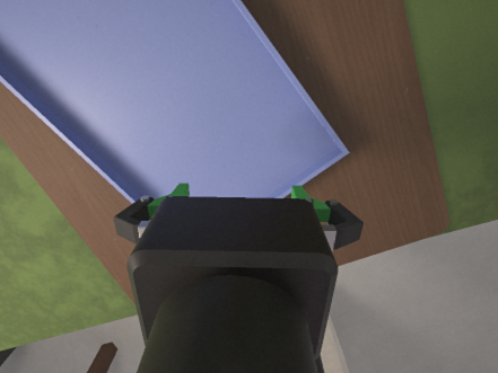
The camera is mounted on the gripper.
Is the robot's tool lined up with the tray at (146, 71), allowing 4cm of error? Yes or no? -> No.
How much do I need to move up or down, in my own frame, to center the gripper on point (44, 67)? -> Up 7.3cm.
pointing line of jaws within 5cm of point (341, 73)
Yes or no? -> No.
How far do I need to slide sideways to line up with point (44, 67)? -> Left 15.9cm.
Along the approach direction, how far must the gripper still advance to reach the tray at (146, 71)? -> 6.7cm.
